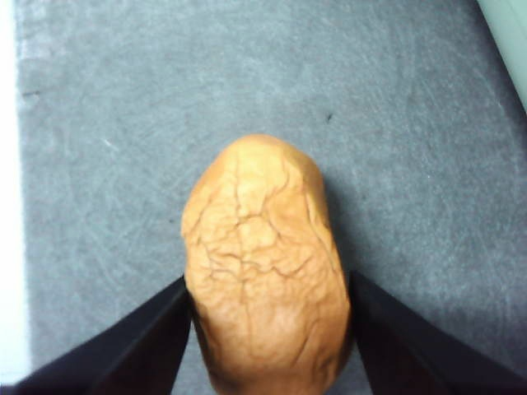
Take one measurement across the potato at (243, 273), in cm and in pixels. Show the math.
Actual size ≈ 4.4 cm
Edges: (186, 285), (338, 254)
Size in pixels = √((338 - 186)² + (285 - 254)²) = 155 px
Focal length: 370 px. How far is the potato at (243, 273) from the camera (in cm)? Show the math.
Depth = focal length · actual size / size in pixels = 370 · 4.4 / 155 = 10.5 cm
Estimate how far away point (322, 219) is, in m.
0.107
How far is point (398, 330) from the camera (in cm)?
8.4
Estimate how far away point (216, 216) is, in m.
0.104
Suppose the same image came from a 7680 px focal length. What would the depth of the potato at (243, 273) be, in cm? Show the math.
Depth = focal length · actual size / size in pixels = 7680 · 4.4 / 155 = 218.0 cm
